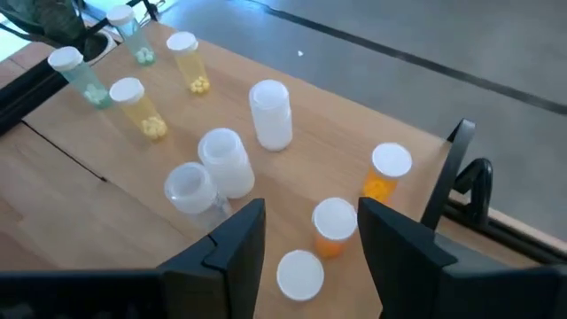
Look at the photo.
> Which item is farther from the fingertips of the robot's gripper, the orange bottles located at 332,225 or the white bottles located at 225,159? Format: JSON
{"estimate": "white bottles"}
> Which is closer to the robot gripper's fingertips: the yellow bottles located at 141,105, or the green bottles located at 75,75? Format: JSON
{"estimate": "yellow bottles"}
